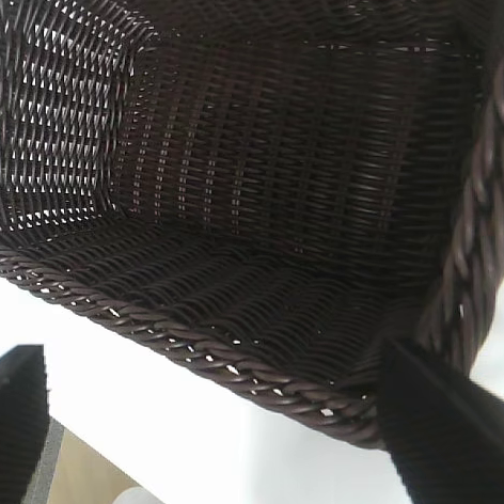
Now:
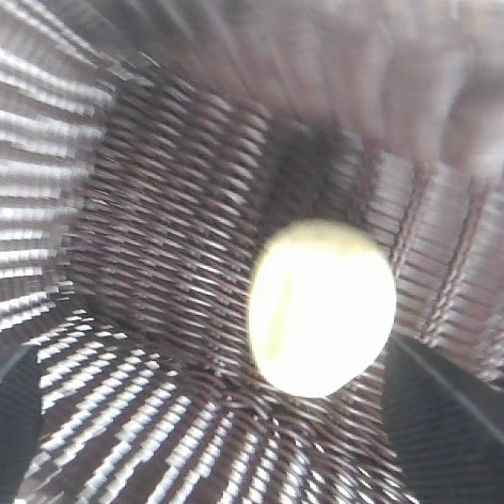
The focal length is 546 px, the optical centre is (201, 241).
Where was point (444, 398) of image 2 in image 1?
on the gripper
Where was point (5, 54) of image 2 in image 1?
[61, 39]
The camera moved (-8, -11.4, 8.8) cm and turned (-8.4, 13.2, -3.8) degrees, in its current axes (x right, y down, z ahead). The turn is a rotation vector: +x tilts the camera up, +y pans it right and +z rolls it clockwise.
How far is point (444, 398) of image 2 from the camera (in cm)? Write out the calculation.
Match in image 1: it moves with the camera, so can't triangulate
Depth: about 9.2 cm
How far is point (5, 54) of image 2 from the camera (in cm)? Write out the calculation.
Match in image 1: (61, 39)
Lens distortion: small
With the camera's turn undone = (61, 39) rotated by (8.4, -13.2, 3.8) degrees = (-82, -98)
Disparity in y = -98 - 54 = -152 px
Pixels from centre = -98 - 241 = -339 px
Depth = (focal length * move down - pixels from centre * move ahead) / disparity = (546 * (-11.4) - (-339) * 8.8) / (-152) = (-6224.4 - (-2983.2)) / (-152) = -3241.2 / (-152) = 21.3 cm
